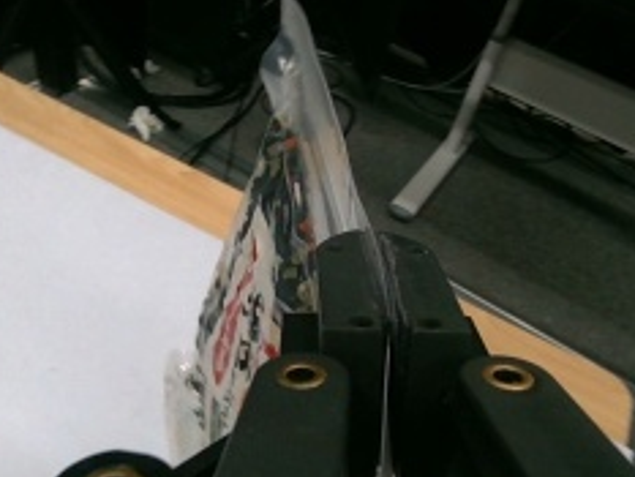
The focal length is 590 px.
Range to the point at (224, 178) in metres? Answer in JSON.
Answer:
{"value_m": 1.53}
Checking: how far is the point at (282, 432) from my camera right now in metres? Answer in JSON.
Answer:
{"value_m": 0.06}
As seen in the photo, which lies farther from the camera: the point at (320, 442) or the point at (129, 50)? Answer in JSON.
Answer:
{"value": "point at (129, 50)"}
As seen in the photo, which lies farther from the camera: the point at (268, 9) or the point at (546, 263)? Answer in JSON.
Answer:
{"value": "point at (268, 9)"}
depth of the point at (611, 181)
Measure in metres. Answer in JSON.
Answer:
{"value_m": 1.82}
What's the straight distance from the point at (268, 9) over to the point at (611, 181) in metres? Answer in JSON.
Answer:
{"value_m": 1.18}
